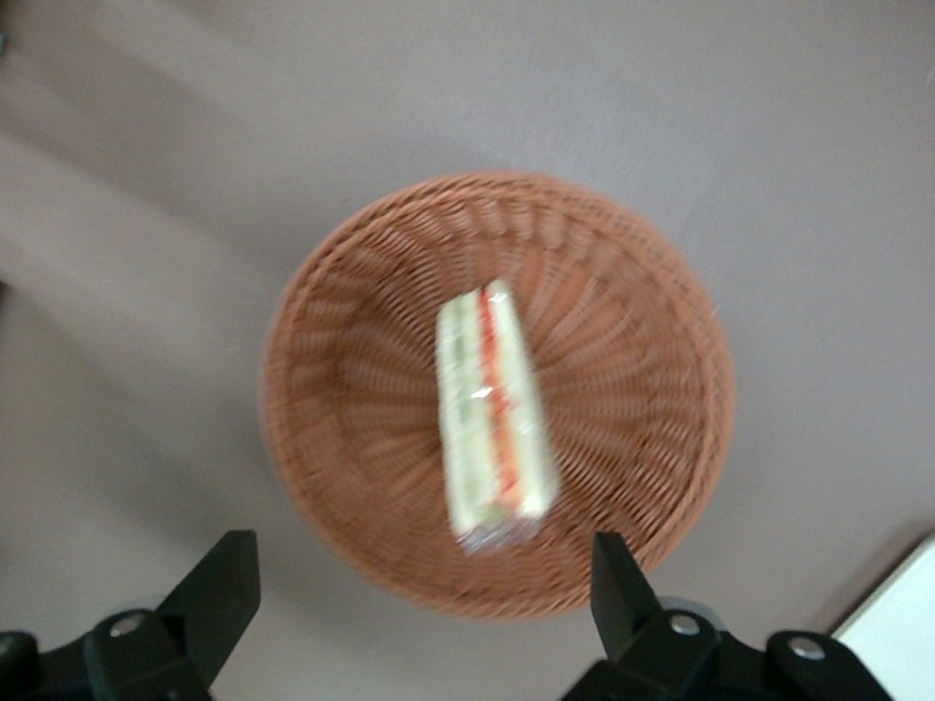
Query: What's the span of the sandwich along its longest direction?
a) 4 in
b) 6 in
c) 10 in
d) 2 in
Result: b
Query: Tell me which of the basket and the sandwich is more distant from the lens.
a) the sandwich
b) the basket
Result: b
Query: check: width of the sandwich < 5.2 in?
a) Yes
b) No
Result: a
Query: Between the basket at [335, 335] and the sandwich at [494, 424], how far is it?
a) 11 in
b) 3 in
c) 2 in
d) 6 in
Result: d
